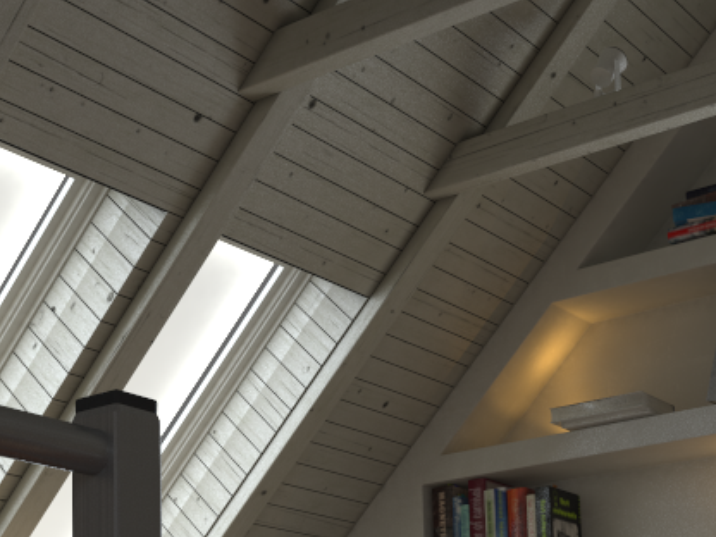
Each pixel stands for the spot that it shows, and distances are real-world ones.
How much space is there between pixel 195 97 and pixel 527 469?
1.32 m

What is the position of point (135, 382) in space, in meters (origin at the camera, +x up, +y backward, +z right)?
(-0.26, -3.43, -0.50)

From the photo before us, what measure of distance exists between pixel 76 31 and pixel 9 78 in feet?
0.43

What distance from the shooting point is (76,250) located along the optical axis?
9.84ft

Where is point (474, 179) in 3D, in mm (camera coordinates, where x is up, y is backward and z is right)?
(175, -3225, 238)

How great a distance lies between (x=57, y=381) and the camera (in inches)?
116

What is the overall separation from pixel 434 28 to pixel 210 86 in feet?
1.37

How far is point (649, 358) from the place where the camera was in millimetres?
3688

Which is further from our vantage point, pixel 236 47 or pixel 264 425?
pixel 264 425

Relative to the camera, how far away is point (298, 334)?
11.3 ft

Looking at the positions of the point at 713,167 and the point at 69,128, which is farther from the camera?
the point at 713,167

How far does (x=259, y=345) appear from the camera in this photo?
350 centimetres

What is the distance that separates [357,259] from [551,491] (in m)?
0.76

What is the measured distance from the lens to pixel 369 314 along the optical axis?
335 cm

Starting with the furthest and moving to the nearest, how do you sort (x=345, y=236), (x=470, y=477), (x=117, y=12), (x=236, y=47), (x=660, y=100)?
(x=470, y=477), (x=345, y=236), (x=660, y=100), (x=236, y=47), (x=117, y=12)

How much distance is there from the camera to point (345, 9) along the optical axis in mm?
2716

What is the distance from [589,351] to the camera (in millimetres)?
3790

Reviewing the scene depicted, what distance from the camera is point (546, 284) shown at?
12.1 ft

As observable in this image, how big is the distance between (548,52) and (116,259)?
99 cm

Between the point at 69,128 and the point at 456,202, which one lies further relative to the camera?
the point at 456,202

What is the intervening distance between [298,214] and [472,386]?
0.84 meters

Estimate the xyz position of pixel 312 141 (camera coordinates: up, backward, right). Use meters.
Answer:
(0.23, -3.00, -0.09)

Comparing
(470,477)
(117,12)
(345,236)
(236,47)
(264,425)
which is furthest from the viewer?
(470,477)
